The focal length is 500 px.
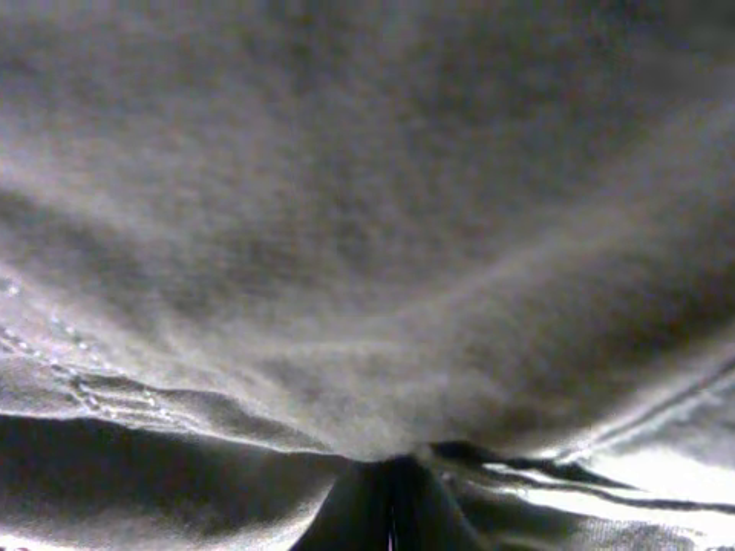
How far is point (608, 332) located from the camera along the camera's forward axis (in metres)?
0.06

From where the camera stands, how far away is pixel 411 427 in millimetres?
89

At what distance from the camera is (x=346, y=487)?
0.07 m

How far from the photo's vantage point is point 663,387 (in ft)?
0.22

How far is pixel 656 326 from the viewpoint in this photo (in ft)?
0.20

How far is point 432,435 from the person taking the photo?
0.09 metres

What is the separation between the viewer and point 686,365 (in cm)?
6.3

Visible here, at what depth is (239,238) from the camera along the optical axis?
2.46 inches

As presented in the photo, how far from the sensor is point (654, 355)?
0.06 metres

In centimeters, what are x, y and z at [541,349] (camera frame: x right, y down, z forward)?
(2.4, 1.0, 6.8)

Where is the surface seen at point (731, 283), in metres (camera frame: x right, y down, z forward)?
(0.041, 0.001, 0.053)

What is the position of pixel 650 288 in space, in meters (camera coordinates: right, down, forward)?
(0.033, 0.002, 0.057)
